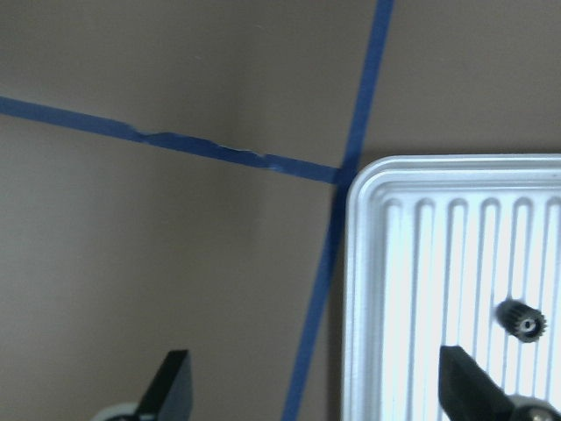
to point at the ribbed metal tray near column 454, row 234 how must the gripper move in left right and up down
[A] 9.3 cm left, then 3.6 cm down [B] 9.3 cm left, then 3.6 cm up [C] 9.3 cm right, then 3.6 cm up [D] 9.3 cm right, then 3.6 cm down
C
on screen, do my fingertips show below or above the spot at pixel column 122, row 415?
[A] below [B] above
B
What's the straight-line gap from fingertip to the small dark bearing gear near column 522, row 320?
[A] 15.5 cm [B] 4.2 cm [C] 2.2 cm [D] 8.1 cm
A
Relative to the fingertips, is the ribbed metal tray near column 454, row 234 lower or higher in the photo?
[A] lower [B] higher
B
